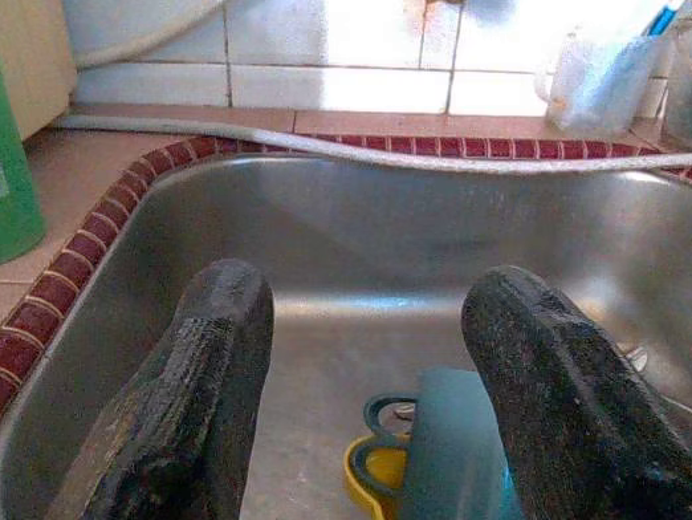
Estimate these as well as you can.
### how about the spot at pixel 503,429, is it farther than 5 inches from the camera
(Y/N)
N

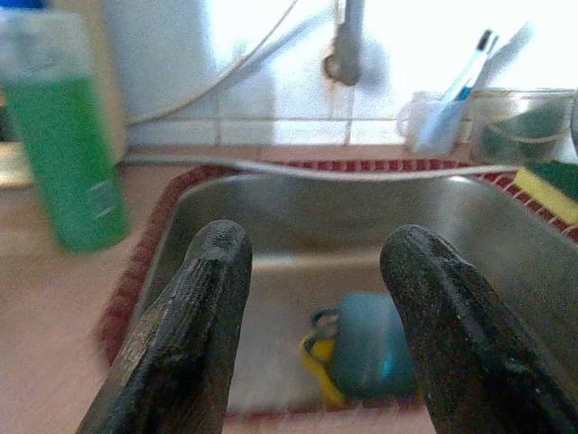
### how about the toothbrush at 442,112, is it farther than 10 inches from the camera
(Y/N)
Y

